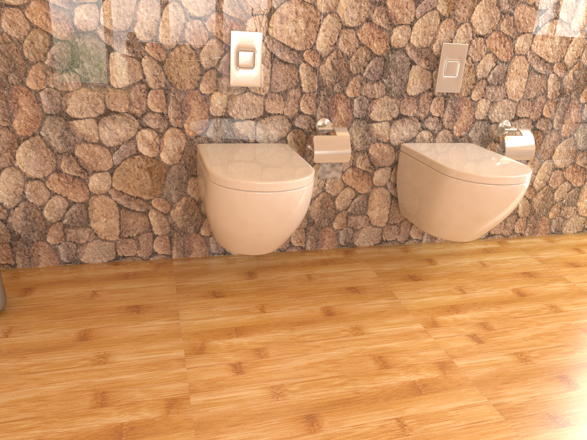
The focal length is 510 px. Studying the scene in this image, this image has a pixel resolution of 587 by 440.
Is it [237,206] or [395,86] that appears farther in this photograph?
[395,86]

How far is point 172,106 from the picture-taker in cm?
191

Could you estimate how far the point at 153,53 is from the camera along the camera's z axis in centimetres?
183

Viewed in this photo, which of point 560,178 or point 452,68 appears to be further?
point 560,178

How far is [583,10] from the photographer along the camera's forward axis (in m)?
2.23

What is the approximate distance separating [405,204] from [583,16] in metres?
1.14

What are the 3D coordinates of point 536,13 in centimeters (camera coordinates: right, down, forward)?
(104, -88, 217)

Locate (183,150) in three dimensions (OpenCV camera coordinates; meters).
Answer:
(-0.43, -0.27, 1.99)

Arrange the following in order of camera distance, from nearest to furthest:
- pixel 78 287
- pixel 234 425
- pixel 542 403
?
pixel 234 425
pixel 542 403
pixel 78 287

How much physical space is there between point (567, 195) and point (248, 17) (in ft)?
6.02

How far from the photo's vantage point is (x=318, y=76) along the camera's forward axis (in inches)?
79.6

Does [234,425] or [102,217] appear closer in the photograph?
[234,425]

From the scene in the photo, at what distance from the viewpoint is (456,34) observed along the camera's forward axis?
2.11m

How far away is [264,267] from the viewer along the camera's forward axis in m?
2.15

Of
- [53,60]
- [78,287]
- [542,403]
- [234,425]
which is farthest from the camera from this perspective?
[78,287]

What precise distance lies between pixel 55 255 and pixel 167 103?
0.75 metres

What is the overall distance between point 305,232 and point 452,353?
85cm

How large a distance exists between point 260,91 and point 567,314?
1464 mm

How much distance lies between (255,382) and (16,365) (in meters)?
0.70

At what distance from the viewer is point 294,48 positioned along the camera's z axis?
1.95 m

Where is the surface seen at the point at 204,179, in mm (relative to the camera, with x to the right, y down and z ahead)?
(-305, -141, 1749)

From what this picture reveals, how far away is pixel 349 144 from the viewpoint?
201 centimetres

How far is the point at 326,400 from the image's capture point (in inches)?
56.3
